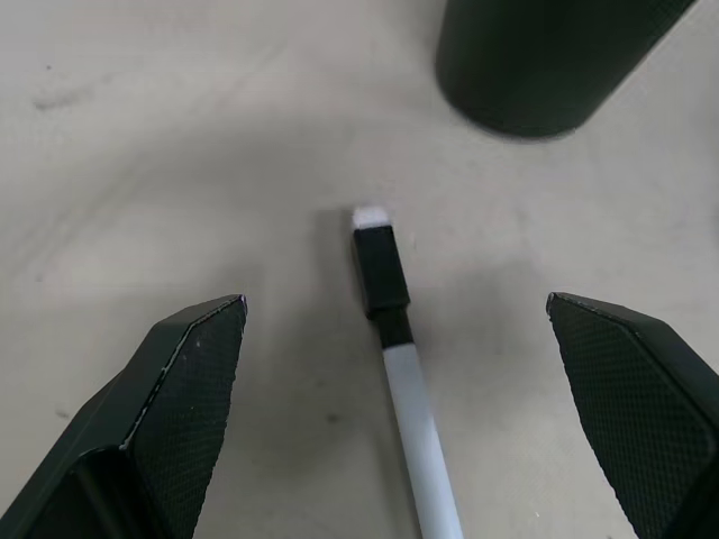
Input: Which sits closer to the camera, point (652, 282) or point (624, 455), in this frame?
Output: Point (624, 455).
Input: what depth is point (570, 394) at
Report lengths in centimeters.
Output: ~12.0 cm.
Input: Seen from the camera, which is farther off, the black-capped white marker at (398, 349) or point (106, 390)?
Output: The black-capped white marker at (398, 349).
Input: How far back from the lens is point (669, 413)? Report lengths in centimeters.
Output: ~6.3 cm.
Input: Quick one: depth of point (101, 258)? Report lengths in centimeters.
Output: ~12.9 cm.
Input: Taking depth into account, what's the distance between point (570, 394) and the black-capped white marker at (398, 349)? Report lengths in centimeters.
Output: ~4.9 cm.
